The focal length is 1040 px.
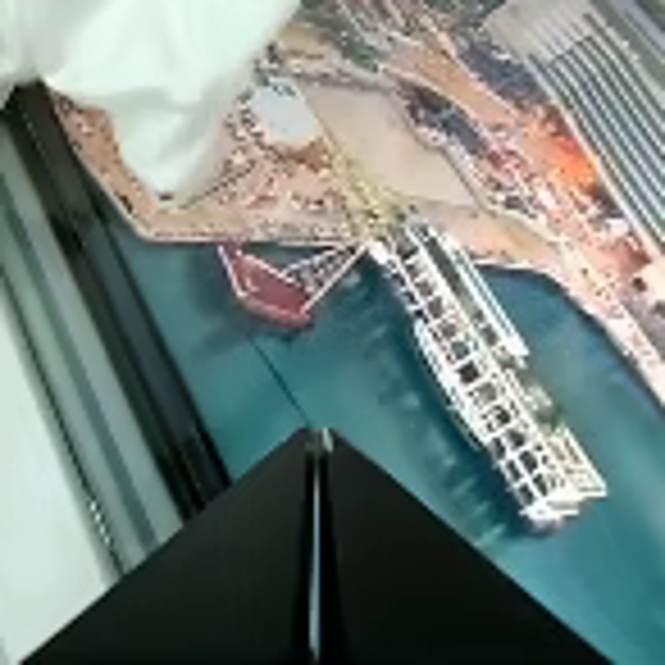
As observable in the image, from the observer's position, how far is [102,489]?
53.1 cm

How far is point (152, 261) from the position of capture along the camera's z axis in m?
0.57

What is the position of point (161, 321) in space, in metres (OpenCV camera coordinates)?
(-0.091, -0.006, 0.556)

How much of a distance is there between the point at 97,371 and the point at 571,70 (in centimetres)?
29.1

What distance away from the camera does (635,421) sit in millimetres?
439

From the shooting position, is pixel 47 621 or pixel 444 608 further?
pixel 47 621

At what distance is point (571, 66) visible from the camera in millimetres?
523

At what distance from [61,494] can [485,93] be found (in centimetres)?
30.0

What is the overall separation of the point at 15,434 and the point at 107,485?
70 millimetres

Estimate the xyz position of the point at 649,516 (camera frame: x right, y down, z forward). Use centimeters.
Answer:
(12.7, 7.4, 42.0)

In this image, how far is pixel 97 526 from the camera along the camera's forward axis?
1.715 feet

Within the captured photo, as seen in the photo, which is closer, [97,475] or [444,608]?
[444,608]

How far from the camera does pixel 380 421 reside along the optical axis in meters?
0.48

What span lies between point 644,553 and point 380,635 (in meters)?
0.33

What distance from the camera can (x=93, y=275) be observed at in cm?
58.7

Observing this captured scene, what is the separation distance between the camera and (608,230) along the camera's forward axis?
48.0 cm

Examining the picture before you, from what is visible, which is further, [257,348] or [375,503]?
[257,348]

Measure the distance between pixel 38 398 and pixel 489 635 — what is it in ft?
1.60

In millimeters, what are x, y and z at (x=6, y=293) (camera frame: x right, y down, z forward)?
(-191, -23, 609)

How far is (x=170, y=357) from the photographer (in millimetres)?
544

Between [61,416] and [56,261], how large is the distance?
0.322 ft
